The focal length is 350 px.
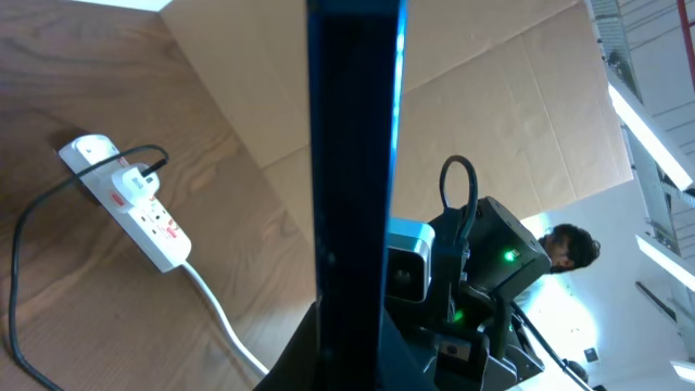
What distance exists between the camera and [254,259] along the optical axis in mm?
720

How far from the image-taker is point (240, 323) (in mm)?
599

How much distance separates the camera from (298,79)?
2.623 feet

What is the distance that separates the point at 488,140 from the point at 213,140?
60.7 centimetres

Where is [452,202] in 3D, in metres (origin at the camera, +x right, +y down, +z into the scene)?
(0.244, 0.015, 0.845)

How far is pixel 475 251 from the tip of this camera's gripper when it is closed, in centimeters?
19.3

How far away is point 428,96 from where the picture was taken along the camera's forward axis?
769mm

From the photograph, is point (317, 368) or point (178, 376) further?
point (178, 376)

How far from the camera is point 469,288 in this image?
266mm

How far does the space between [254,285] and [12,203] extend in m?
0.396

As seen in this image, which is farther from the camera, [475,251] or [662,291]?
[662,291]

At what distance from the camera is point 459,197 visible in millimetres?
840

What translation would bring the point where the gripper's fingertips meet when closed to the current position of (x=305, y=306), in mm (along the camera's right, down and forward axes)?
(-103, 224, 728)

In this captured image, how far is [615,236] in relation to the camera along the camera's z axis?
3.520 metres

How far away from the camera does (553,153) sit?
0.784m

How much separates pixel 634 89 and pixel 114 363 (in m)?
3.772

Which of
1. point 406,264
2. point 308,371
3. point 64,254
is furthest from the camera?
point 64,254

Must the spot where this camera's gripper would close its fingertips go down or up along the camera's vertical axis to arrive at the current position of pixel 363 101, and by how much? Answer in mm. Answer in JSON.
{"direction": "up", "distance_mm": 46}

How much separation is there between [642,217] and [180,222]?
13.974ft

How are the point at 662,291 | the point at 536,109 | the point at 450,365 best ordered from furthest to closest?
the point at 662,291 > the point at 536,109 > the point at 450,365

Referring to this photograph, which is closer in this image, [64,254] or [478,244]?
[478,244]

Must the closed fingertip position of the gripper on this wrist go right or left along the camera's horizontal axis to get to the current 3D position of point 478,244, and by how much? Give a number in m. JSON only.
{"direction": "right", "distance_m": 0.097}

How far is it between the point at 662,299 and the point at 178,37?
15.989 ft

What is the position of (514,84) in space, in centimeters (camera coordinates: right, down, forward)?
(34.5, -23.6, 73.9)

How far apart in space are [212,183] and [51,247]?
0.330 meters

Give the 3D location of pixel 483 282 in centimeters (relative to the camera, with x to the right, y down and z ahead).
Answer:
(10.2, 6.6, 26.8)

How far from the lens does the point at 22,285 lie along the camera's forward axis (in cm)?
34.3
